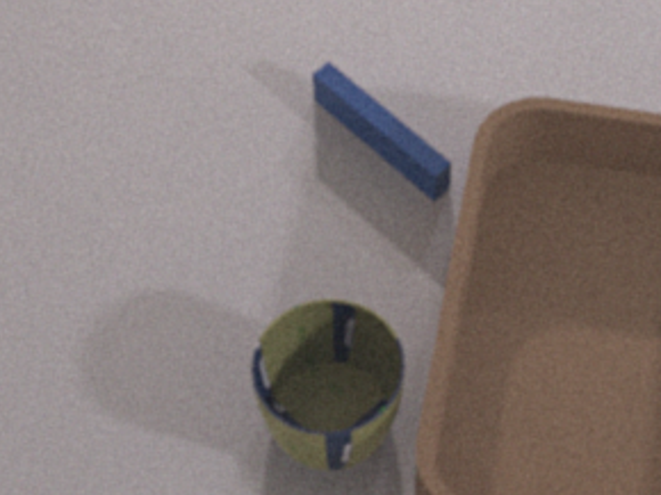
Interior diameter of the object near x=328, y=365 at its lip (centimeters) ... 6.1
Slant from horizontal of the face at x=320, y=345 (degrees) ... 79
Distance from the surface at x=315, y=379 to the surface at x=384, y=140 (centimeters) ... 12.5
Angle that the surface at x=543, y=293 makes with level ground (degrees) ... 0
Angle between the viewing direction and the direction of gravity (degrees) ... 33
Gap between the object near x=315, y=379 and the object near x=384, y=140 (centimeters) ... 9.1
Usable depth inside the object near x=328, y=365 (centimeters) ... 4.3
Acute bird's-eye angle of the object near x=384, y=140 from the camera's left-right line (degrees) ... 47
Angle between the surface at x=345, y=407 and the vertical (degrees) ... 90
